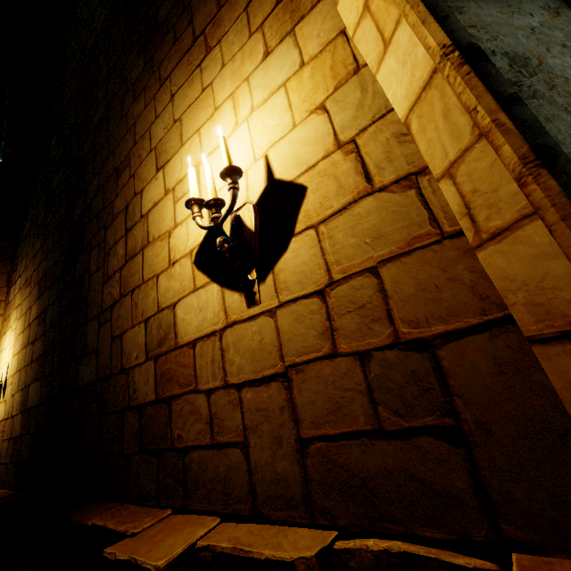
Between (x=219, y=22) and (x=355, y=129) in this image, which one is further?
(x=219, y=22)

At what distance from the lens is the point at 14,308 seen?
5.56 metres

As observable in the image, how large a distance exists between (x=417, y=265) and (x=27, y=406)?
5333 mm

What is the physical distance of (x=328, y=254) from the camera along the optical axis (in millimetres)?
1387

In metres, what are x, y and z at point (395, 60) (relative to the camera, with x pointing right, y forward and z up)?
(0.48, 1.23, 0.97)

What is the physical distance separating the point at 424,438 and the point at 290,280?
0.89 m

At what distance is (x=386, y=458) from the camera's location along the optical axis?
1089mm

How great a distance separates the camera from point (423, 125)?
114cm

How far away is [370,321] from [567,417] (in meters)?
0.63

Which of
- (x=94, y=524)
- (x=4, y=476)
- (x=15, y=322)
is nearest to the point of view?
(x=94, y=524)

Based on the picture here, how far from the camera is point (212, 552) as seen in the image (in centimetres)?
130

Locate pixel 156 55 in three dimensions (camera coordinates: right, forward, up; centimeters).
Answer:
(-142, 315, 253)

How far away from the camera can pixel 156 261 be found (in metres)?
2.41

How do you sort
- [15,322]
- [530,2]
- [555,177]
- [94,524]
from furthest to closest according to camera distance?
[15,322]
[94,524]
[530,2]
[555,177]

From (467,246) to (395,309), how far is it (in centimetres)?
34

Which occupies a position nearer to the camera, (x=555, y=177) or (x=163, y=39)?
(x=555, y=177)

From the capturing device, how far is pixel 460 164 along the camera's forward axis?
100 cm

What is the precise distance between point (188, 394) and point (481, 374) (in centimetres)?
164

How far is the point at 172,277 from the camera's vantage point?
2207 mm

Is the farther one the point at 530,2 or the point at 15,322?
the point at 15,322

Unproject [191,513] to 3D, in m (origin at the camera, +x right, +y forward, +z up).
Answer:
(-0.55, 1.67, -1.34)

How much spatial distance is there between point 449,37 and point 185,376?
212cm

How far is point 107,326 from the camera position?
280 cm
